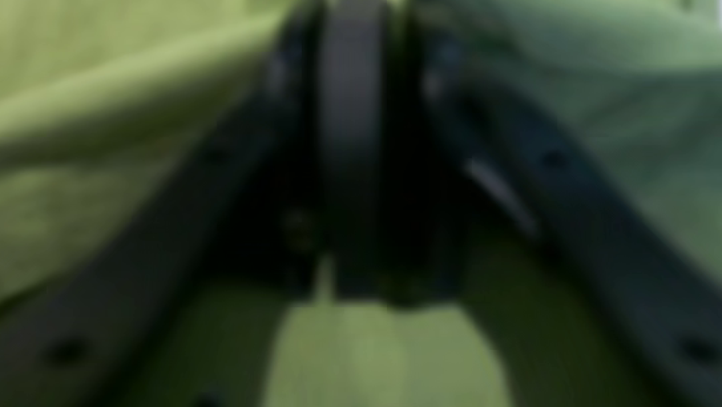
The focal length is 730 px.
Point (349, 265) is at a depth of 10.4 cm.
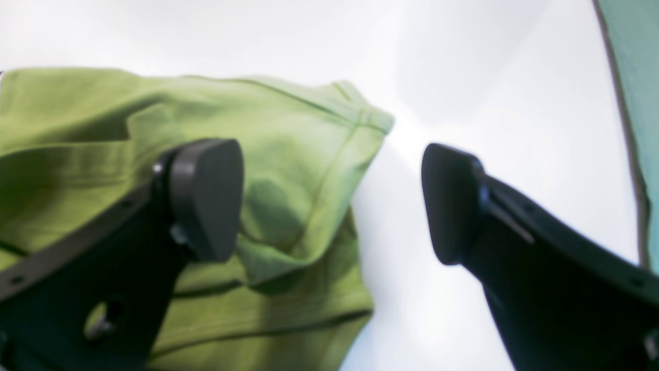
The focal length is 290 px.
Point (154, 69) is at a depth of 17.8 cm.
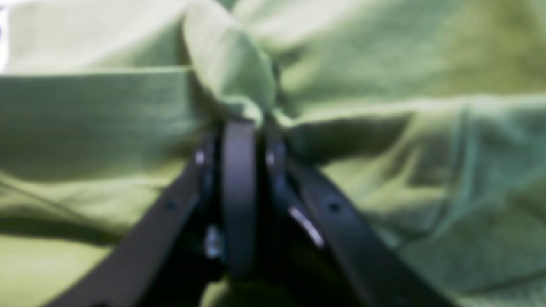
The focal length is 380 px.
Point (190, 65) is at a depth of 12.5 cm.
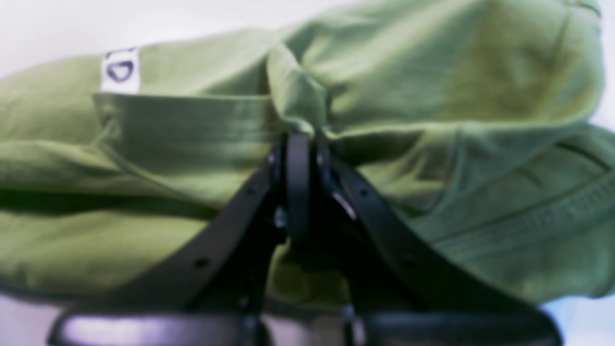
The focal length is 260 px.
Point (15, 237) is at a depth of 12.8 cm.
